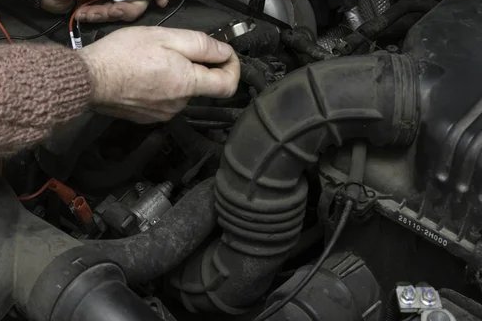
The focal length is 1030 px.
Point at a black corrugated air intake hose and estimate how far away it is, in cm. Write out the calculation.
Position in the image: (284, 164)
Edges: (184, 302), (382, 54)
Apparent size = sqrt((382 - 184)^2 + (302 - 54)^2) = 317 px
Physical size: about 34.1 cm
Distance = focal length * physical size / apparent size = 1030 * 34.1 / 317 = 110.8 cm
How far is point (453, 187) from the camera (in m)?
1.05
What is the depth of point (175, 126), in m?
1.26
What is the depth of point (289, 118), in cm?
109.4
